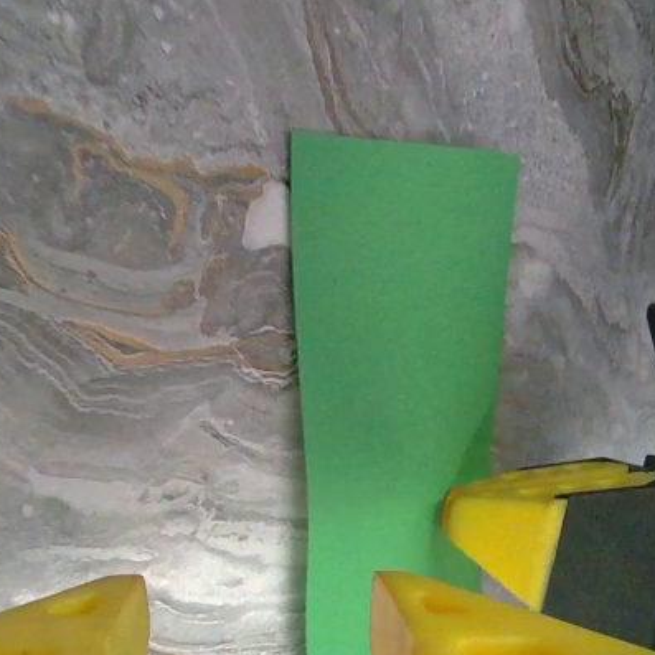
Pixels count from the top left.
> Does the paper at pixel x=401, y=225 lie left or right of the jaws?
right
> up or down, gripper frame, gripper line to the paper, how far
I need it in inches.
up by 1.0in
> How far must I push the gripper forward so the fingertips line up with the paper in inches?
4.9in
